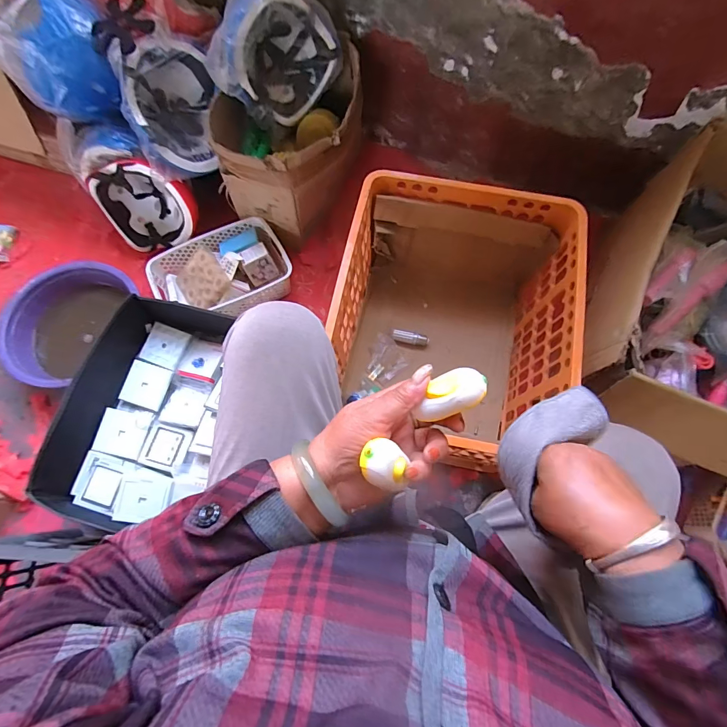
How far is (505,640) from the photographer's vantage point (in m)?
0.222

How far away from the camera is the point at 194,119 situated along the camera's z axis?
35.24 inches

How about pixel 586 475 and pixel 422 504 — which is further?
pixel 422 504

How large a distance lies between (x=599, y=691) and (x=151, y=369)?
827 mm

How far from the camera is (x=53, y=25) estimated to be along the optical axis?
2.274 ft

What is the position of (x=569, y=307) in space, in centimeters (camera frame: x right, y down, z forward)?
(34.5, -9.2, 63.7)

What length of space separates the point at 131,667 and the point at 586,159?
1205mm

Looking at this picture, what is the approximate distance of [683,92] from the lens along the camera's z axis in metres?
0.758

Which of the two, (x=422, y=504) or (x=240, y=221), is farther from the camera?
(x=240, y=221)

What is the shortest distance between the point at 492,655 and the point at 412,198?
713 millimetres

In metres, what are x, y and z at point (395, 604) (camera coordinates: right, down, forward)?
(0.019, 0.148, 0.225)

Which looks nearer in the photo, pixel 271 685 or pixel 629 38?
pixel 271 685

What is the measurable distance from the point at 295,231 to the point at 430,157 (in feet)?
1.409

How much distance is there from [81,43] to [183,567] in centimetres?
96.0

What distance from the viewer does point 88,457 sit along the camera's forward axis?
2.392 ft

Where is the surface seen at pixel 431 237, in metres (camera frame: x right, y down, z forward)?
(0.152, -0.277, 0.854)

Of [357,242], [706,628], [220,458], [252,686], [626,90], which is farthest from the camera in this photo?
[626,90]

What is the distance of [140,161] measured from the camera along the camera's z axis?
81.7 cm

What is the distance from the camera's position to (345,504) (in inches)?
11.22

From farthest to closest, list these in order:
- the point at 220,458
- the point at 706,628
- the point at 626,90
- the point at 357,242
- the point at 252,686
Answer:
1. the point at 626,90
2. the point at 357,242
3. the point at 220,458
4. the point at 706,628
5. the point at 252,686

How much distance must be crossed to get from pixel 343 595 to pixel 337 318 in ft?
1.472

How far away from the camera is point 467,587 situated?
0.260 m

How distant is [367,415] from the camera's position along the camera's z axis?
10.99 inches
